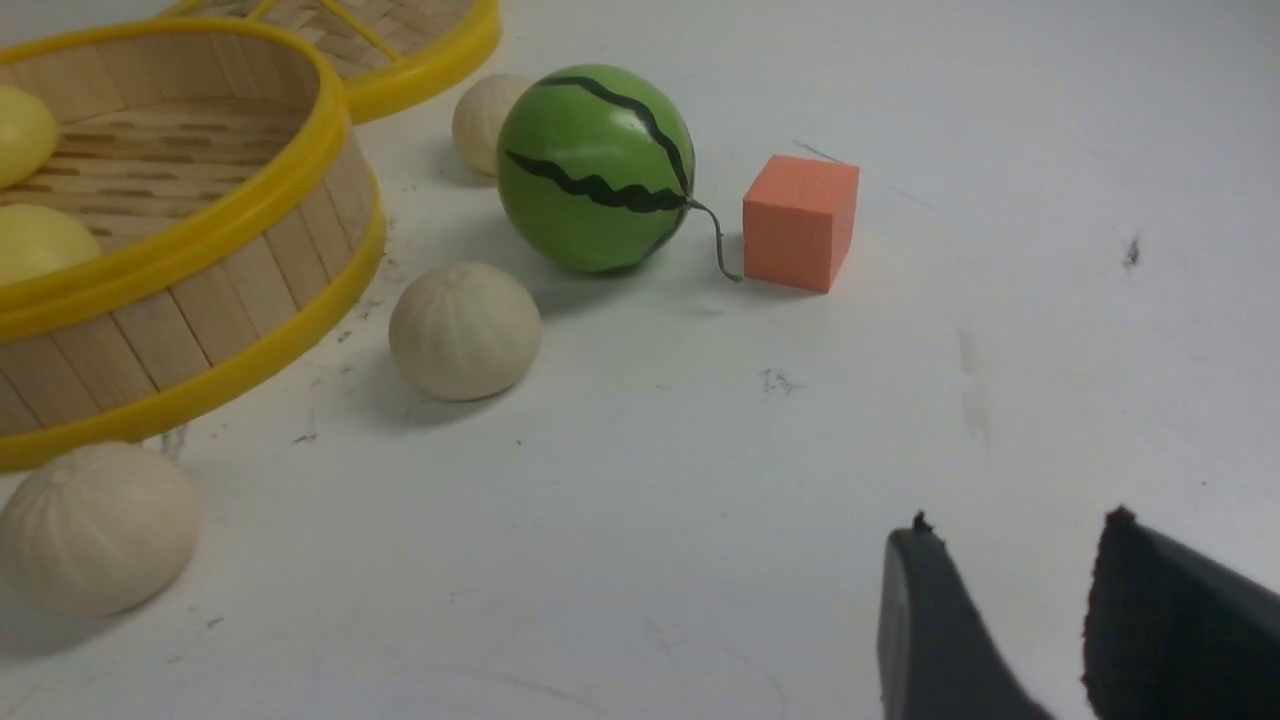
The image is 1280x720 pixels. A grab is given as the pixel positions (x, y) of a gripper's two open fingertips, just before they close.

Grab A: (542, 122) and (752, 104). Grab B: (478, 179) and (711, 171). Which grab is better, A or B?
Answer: B

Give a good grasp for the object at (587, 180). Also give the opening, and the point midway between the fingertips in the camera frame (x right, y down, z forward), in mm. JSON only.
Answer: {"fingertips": [[477, 172], [715, 166]], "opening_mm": 88, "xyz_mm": [-24, -76, 332]}

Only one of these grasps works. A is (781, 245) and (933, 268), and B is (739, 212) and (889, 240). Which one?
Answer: B

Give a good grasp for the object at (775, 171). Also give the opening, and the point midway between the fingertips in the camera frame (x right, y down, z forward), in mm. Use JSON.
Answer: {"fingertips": [[731, 230], [874, 258]], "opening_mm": 58, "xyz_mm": [55, -51, 352]}

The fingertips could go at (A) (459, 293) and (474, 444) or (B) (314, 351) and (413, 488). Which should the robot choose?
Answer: A

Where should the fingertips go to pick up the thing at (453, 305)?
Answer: [[363, 388], [581, 334]]

